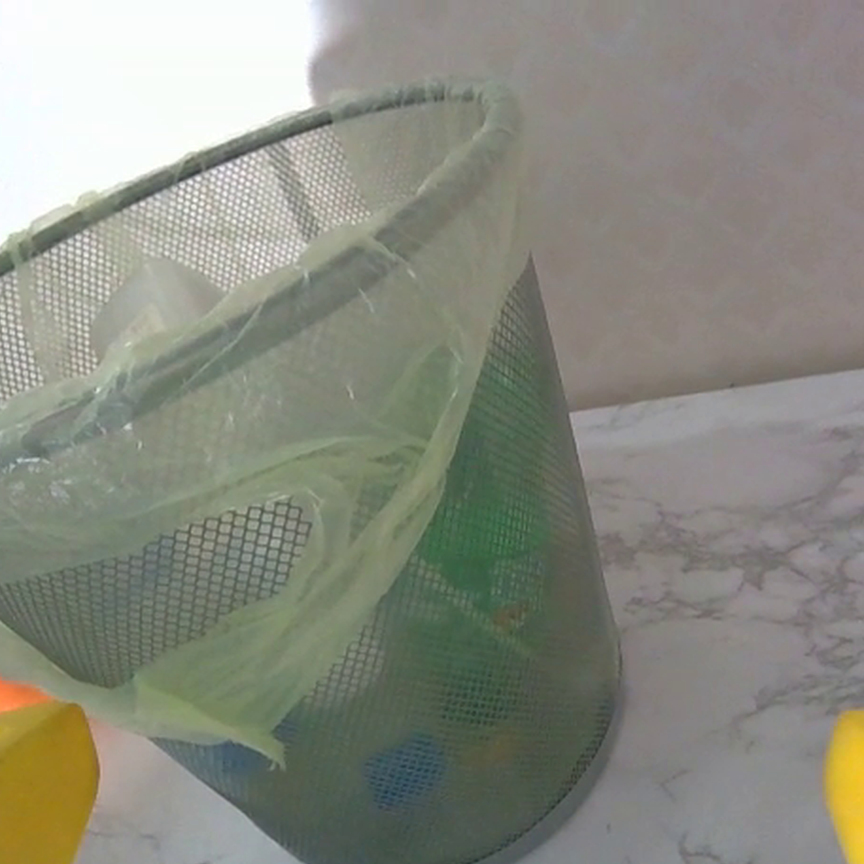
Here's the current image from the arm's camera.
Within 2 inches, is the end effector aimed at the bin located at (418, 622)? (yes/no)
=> No.
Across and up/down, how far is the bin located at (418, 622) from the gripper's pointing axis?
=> Left 14 millimetres, down 77 millimetres.
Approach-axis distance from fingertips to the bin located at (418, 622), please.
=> 127 millimetres.
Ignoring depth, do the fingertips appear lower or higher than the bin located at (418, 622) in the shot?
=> Lower.
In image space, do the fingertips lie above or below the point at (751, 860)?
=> Above.
